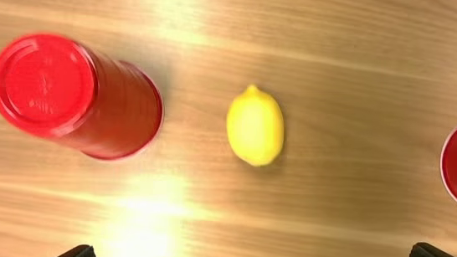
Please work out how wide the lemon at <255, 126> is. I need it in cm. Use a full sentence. Edge to edge, the lemon at <255, 126> spans 4.9 centimetres.
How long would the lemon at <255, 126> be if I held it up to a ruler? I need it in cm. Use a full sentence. Physically, the lemon at <255, 126> is about 6.8 centimetres in length.
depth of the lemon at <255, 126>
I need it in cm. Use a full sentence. The camera is separated from the lemon at <255, 126> by 26.7 centimetres.
